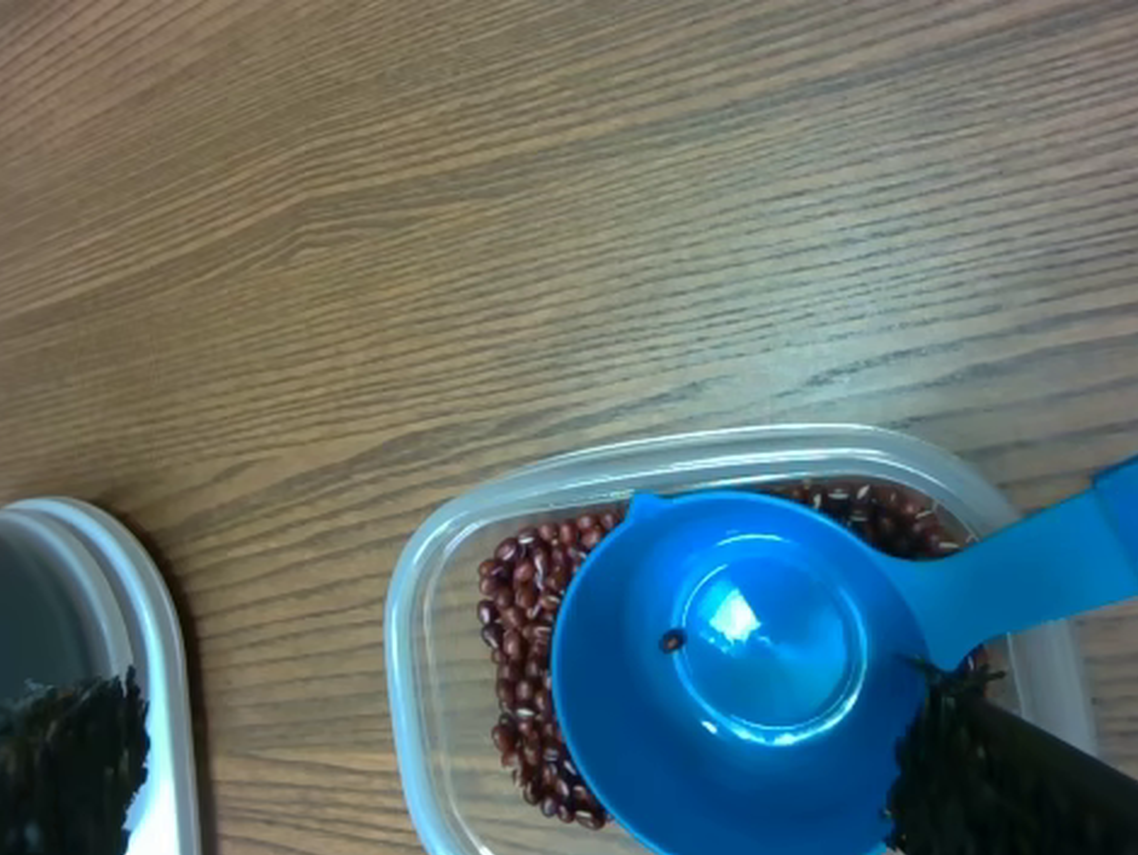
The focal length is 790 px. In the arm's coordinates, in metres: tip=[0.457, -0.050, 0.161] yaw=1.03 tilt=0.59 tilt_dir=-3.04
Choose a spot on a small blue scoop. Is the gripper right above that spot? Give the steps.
Small blue scoop: at (744, 633)
Where the gripper would land: (699, 581)
Gap right in the picture ≈ 0.011 m
Gap up in the picture ≈ -0.012 m
Picture right, in the arm's axes = (cos(yaw), sin(yaw)) = (cos(1.03), sin(1.03)) = (0.515, 0.857)
Picture up, in the arm's axes = (-sin(yaw), cos(yaw)) = (-0.857, 0.515)
Move = gap right * picture right + gap up * picture up = 0.011 * (0.515, 0.857) + (-0.012) * (-0.857, 0.515) = (0.016, 0.003) m
Target = tip + move = (0.457, -0.050) + (0.016, 0.003) = (0.473, -0.047) m
Distance to move = sqrt(0.016^2 + 0.003^2) = 0.016 m
Lined up (within 0.02 m)? 0.016 < 0.02, so yes
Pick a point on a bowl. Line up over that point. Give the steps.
Bowl: at (589, 473)
Where the gripper would land: (699, 581)
Gap right in the picture ≈ -0.024 m
Gap up in the picture ≈ 0.028 m
Picture right, in the arm's axes = (cos(yaw), sin(yaw)) = (cos(1.03), sin(1.03)) = (0.515, 0.857)
Picture up, in the arm's axes = (-sin(yaw), cos(yaw)) = (-0.857, 0.515)
Move = gap right * picture right + gap up * picture up = -0.024 * (0.515, 0.857) + 0.028 * (-0.857, 0.515) = (-0.036, -0.006) m
Target = tip + move = (0.457, -0.050) + (-0.036, -0.006) = (0.421, -0.056) m
Distance to move = sqrt((-0.036)^2 + (-0.006)^2) = 0.036 m
Lined up already (within 0.02 m)? 0.036 >= 0.02, so no
